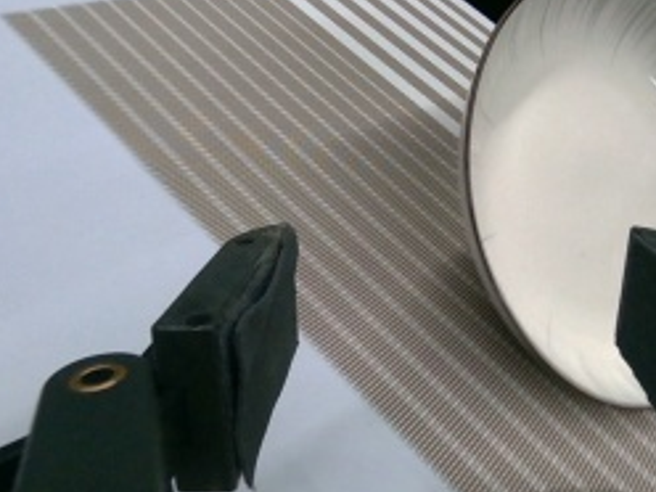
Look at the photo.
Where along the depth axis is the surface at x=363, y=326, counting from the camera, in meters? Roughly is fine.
0.22 meters

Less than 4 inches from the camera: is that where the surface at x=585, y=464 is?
no

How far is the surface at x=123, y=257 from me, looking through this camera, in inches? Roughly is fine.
9 inches

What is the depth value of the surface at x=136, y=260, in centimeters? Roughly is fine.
22 centimeters

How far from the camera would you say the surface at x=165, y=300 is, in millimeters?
209 millimeters

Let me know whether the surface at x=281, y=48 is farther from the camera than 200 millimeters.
yes

